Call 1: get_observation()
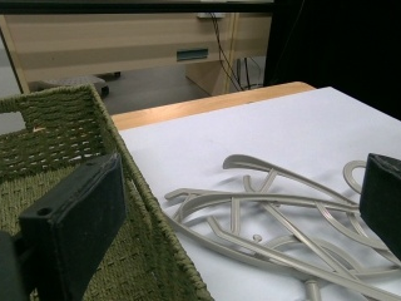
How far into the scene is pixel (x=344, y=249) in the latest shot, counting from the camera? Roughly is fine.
31cm
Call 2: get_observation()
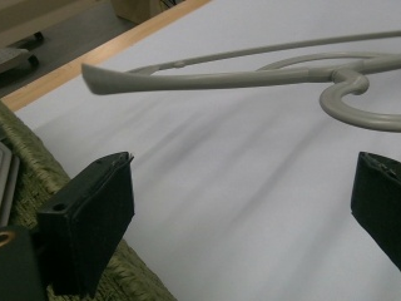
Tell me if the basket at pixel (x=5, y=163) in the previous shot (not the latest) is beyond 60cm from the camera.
No
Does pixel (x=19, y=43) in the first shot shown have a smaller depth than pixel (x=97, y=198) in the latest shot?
No
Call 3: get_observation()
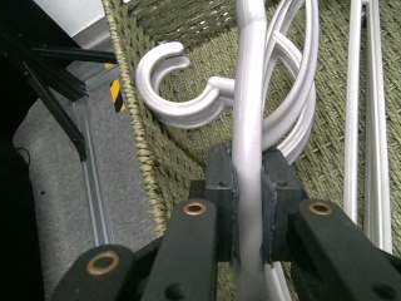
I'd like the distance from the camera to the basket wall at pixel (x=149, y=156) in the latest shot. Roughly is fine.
15cm
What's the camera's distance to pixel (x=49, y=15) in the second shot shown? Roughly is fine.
133cm
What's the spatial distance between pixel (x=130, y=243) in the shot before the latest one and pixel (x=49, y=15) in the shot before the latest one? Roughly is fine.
146cm
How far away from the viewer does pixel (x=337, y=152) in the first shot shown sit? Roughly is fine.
48cm
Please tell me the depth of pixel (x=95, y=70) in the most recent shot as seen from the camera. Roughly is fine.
134cm
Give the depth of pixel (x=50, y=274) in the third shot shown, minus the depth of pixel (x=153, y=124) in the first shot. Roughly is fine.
51cm
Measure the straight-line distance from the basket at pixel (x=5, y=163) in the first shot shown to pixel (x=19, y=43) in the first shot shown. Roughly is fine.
113cm
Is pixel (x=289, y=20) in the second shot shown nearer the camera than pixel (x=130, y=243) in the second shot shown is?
No
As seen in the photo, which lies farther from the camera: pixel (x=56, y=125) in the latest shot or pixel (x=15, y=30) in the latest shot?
Pixel (x=56, y=125) in the latest shot
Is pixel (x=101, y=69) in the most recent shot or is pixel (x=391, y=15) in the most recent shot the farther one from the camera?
Pixel (x=101, y=69) in the most recent shot
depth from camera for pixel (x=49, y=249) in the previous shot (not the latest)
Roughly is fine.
6cm
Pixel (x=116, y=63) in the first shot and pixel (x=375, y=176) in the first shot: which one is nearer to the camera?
Pixel (x=375, y=176) in the first shot
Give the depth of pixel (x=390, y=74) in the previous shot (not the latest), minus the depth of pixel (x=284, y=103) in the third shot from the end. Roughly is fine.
-28cm
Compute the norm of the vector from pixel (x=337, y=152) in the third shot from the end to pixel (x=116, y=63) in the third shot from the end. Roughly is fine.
132cm
